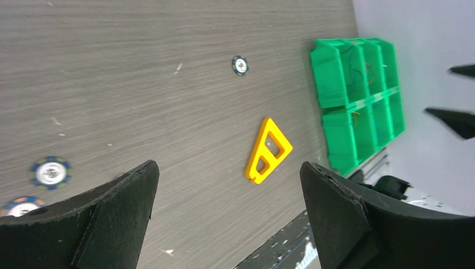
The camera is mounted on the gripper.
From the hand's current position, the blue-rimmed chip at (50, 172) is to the left.
